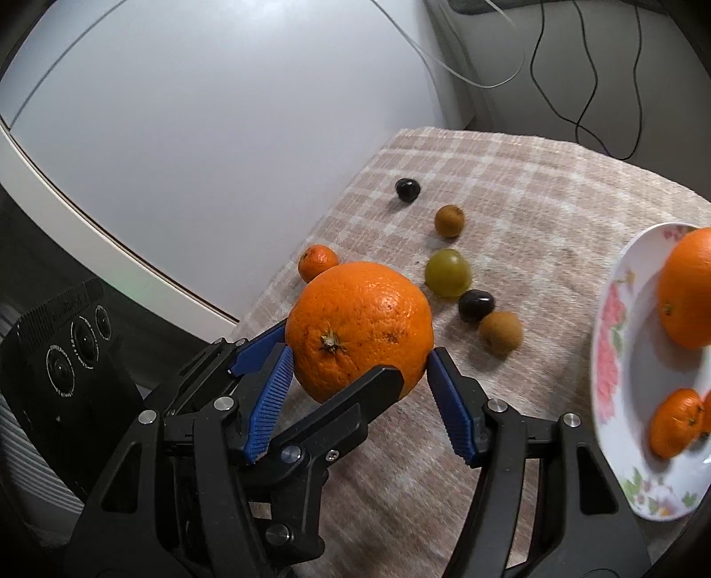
Operator: Please compute the straight-line distance between the surface at 323,466 and the surface at 336,77. Answer in cm.
Robot: Looks like 38.7 cm.
Operator: camera to the surface at 383,390 distance pls
Answer in cm.
Robot: Close to 9.2 cm.
Operator: The surface at 161,147 is how far from the surface at 348,204? Answer in cm.
Robot: approx 22.1 cm
Operator: Find which of the surface at 336,77 and the surface at 323,466 lies farther from the camera.
Robot: the surface at 336,77
